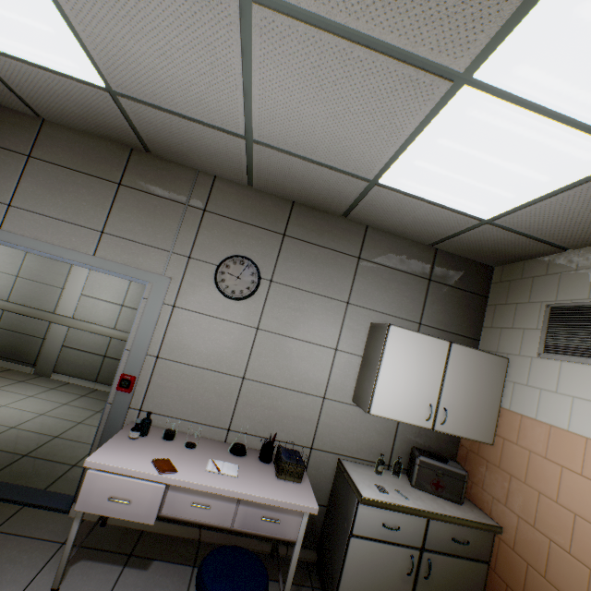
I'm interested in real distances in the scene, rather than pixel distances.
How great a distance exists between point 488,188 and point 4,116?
415 centimetres

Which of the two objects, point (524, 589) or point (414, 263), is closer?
point (524, 589)

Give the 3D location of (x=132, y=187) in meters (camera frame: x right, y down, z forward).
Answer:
(-1.56, -1.03, 2.82)

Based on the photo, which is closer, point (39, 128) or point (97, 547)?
point (97, 547)

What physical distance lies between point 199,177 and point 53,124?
1407 mm

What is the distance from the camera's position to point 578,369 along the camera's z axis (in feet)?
7.18

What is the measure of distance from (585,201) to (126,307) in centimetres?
646

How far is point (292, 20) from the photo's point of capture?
1.27 metres

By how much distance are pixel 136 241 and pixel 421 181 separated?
2519 millimetres

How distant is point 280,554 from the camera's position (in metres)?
2.73

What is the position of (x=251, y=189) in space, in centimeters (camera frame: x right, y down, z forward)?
(-44, -107, 298)

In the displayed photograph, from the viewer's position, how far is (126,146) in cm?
285

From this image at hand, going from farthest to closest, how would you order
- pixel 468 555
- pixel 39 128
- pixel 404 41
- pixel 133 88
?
pixel 39 128, pixel 468 555, pixel 133 88, pixel 404 41

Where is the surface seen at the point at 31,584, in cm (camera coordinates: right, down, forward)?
(-170, 187, 191)

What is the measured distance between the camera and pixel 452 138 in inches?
65.6

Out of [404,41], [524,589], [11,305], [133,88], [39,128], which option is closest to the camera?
[404,41]

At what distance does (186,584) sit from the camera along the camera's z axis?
220 centimetres

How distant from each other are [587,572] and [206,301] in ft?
10.8

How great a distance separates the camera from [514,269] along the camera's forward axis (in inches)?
119

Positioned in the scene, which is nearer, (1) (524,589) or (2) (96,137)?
(1) (524,589)

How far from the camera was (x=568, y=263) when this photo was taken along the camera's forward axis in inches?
98.0

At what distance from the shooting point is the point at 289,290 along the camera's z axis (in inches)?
116

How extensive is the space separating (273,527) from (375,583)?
940 millimetres
